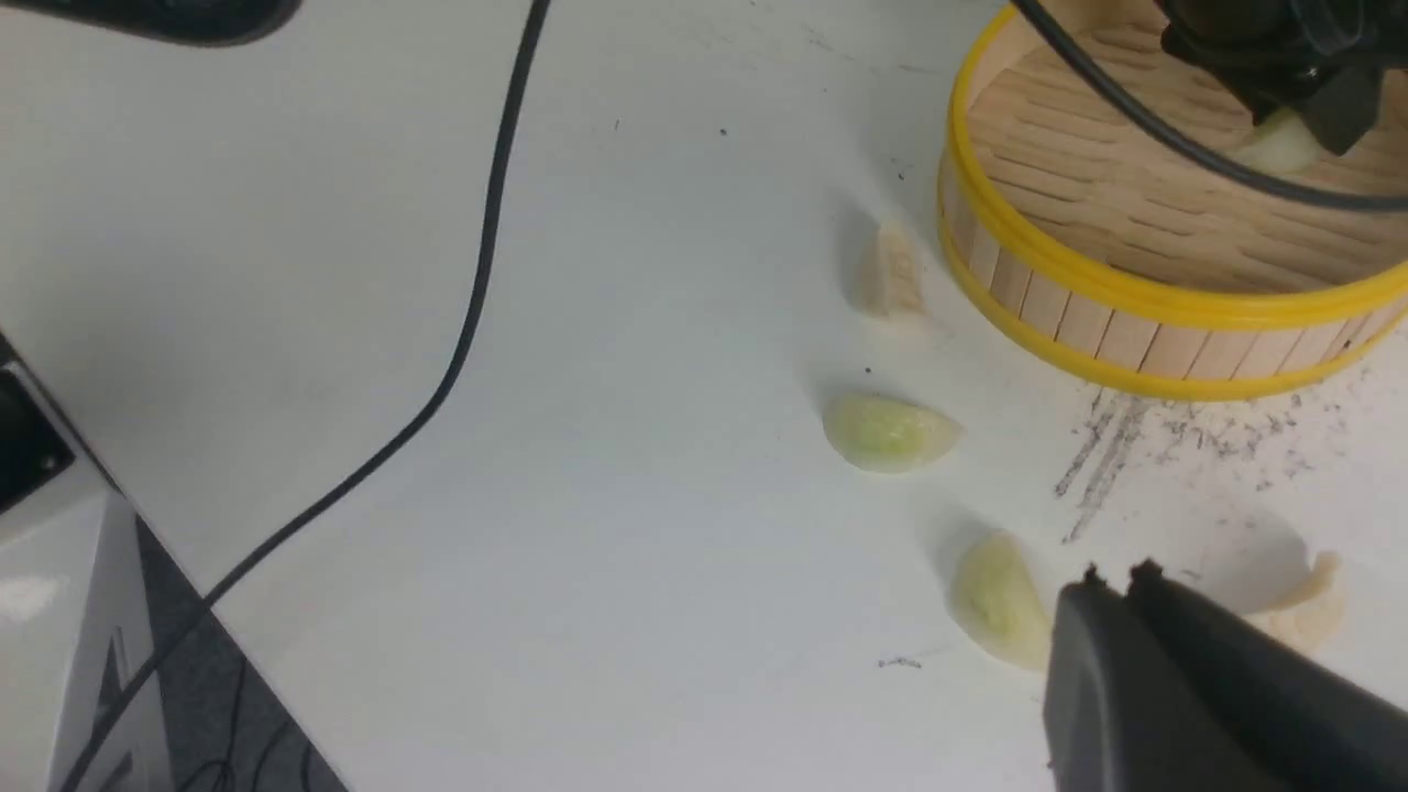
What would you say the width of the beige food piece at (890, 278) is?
2.7 centimetres
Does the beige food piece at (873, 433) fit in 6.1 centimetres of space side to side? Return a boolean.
true
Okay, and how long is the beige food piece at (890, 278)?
4.7 centimetres
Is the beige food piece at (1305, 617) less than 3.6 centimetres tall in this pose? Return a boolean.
true
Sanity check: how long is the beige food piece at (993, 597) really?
4.9 centimetres
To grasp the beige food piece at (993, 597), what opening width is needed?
3.2 centimetres
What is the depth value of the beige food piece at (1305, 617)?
36.6 centimetres
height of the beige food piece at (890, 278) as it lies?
2.2 centimetres
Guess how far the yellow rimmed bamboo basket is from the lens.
45.2 centimetres
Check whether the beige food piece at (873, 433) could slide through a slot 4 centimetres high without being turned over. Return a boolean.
true
